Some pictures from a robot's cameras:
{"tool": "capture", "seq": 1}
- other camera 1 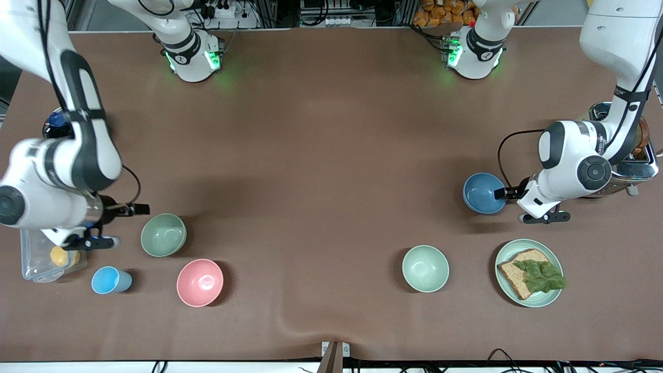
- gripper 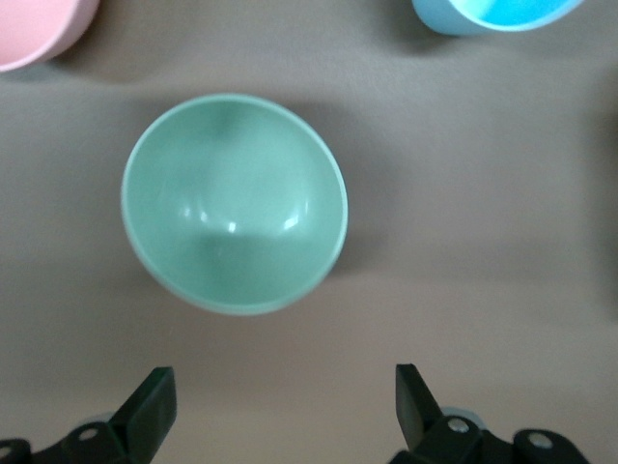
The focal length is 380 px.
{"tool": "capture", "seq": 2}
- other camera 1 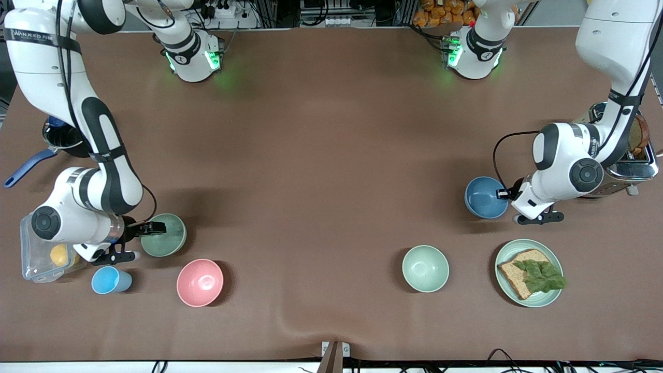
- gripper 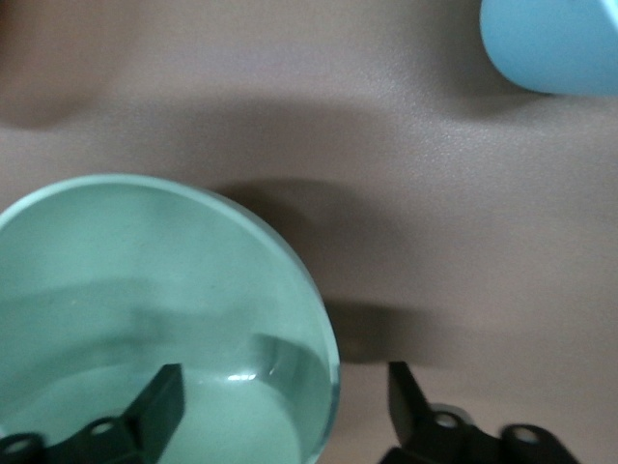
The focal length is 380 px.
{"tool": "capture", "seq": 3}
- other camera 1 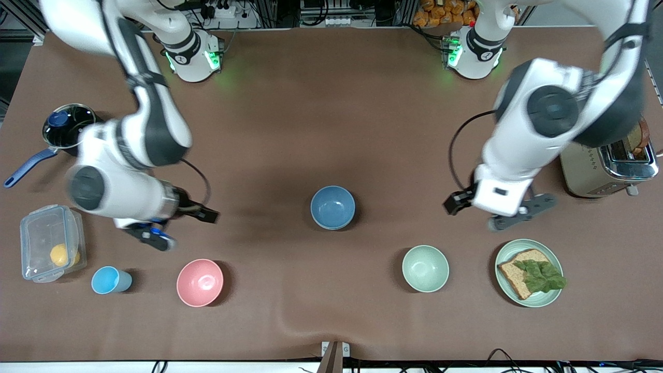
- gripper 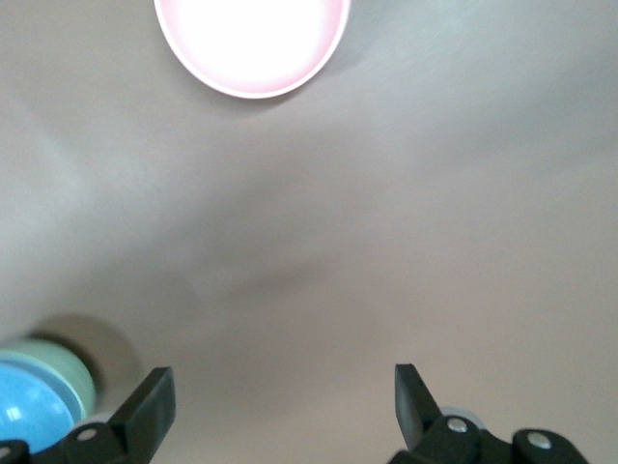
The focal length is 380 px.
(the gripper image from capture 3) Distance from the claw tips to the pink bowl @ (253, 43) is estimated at 26.1 centimetres.
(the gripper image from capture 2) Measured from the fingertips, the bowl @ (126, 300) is 8.2 centimetres away.
